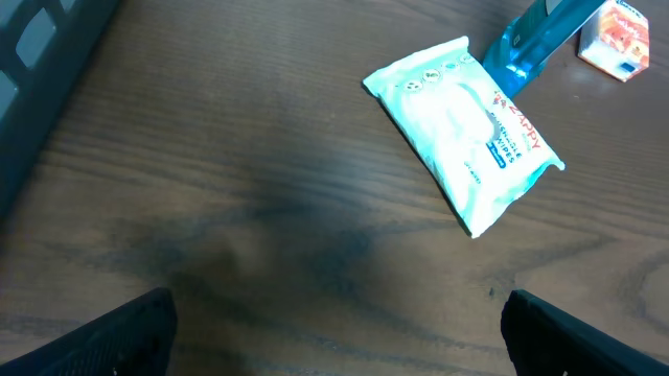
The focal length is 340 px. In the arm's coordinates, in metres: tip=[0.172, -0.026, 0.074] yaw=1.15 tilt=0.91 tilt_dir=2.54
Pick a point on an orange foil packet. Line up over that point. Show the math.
Orange foil packet: at (614, 48)
Where the gripper would land: (295, 324)
Offset right in the picture ≈ 0.263 m
Offset up in the picture ≈ 0.230 m
Picture right, in the arm's axes = (cos(yaw), sin(yaw)) = (cos(1.15), sin(1.15)) = (0.408, 0.913)
Picture up, in the arm's axes = (-sin(yaw), cos(yaw)) = (-0.913, 0.408)
Move = offset right × picture right + offset up × picture up = 0.263 × (0.408, 0.913) + 0.230 × (-0.913, 0.408) = (-0.103, 0.334) m
Goal = tip + move = (0.172, -0.026) + (-0.103, 0.334) = (0.069, 0.308) m
Distance to move = √((-0.103)² + 0.334²) = 0.350 m
Lined up before the move (within 0.02 m)? 0.350 ≥ 0.02, so no
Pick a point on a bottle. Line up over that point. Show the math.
Bottle: at (541, 29)
Where the gripper would land: (295, 324)
Offset right in the picture ≈ 0.145 m
Offset up in the picture ≈ 0.182 m
Picture right, in the arm's axes = (cos(yaw), sin(yaw)) = (cos(1.15), sin(1.15)) = (0.408, 0.913)
Picture up, in the arm's axes = (-sin(yaw), cos(yaw)) = (-0.913, 0.408)
Move = offset right × picture right + offset up × picture up = 0.145 × (0.408, 0.913) + 0.182 × (-0.913, 0.408) = (-0.107, 0.207) m
Goal = tip + move = (0.172, -0.026) + (-0.107, 0.207) = (0.065, 0.181) m
Distance to move = √((-0.107)² + 0.207²) = 0.233 m
Lined up before the move (within 0.02 m)? 0.233 ≥ 0.02, so no
